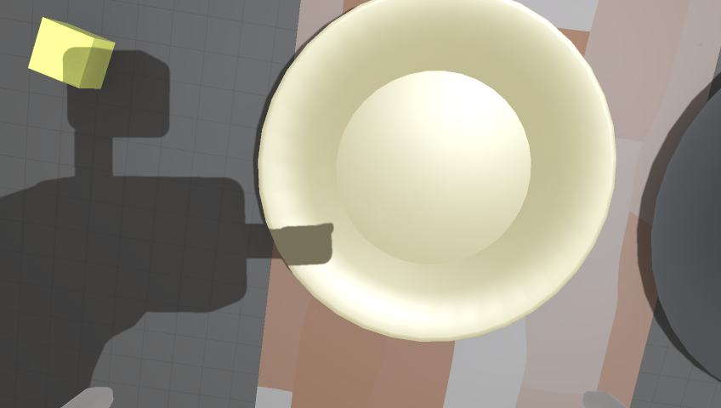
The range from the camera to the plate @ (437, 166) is 341 mm.
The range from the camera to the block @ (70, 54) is 302 mm.
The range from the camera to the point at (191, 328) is 364 mm.
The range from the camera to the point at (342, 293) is 342 mm.
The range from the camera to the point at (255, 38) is 329 mm.
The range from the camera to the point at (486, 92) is 333 mm.
